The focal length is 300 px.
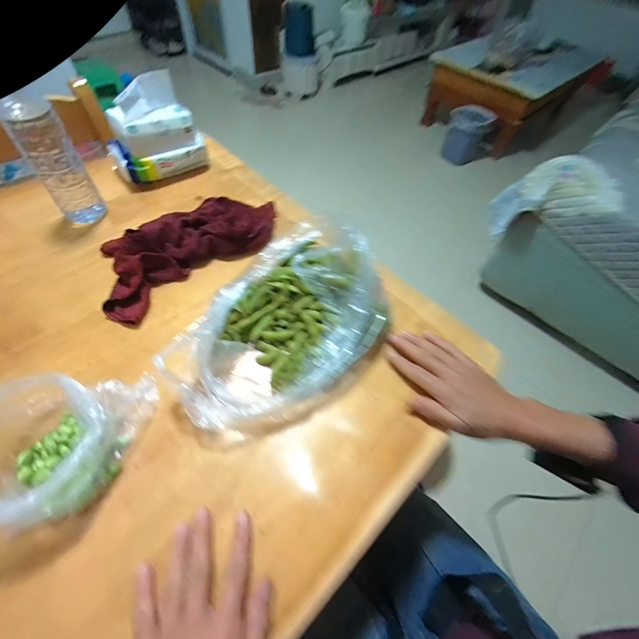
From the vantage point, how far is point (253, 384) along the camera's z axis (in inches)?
14.50

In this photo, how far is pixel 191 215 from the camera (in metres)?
0.470

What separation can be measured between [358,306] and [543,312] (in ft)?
4.581

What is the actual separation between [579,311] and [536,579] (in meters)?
1.083

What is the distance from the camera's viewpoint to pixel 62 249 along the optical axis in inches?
18.93

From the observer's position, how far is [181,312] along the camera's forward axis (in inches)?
16.77

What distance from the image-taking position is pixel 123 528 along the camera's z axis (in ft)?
0.935

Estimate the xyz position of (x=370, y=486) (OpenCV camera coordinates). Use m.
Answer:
(0.053, 0.175, 0.317)

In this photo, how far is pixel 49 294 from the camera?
0.432 m

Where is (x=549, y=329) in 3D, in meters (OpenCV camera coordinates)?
(1.099, 0.047, 1.449)

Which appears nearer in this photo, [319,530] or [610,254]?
[319,530]

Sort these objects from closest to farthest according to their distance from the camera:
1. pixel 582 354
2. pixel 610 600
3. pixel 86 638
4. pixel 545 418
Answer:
1. pixel 86 638
2. pixel 545 418
3. pixel 610 600
4. pixel 582 354

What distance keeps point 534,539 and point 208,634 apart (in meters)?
0.622

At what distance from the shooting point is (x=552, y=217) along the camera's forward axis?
1104 mm

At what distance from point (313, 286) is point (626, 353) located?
154.0cm

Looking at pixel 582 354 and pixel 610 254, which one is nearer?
pixel 610 254

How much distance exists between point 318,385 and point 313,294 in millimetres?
118

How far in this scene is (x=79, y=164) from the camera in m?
0.466

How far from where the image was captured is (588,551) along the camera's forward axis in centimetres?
51.7

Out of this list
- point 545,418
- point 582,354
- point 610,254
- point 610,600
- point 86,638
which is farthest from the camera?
point 582,354

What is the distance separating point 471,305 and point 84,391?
196.6 centimetres

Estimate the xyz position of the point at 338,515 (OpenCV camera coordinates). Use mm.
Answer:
(19, 195, 301)

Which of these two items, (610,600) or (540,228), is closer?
(610,600)
